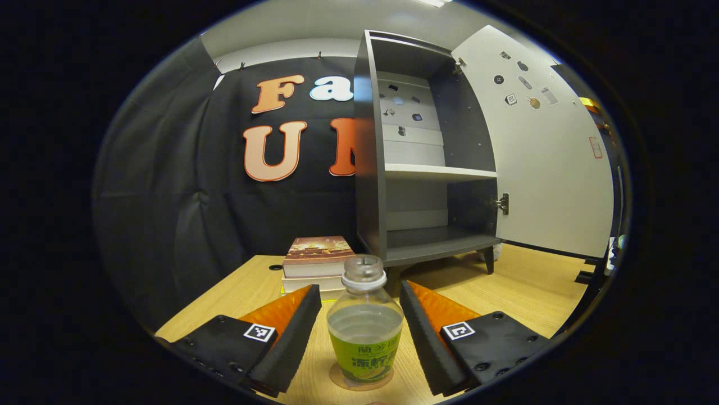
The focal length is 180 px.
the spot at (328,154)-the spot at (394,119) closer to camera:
the spot at (394,119)
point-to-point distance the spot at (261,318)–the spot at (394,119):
29.2 in
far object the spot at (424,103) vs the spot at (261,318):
the spot at (424,103)
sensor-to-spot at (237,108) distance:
25.9 in
